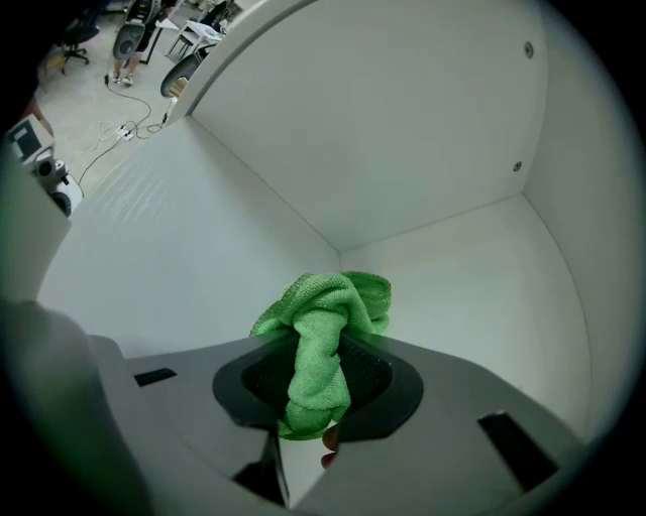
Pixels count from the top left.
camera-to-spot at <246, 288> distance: 100 mm.
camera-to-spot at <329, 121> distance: 89 mm.
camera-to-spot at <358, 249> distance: 227 mm.
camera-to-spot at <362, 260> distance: 216 mm.
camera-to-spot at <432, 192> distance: 137 mm.
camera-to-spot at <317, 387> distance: 86 mm.
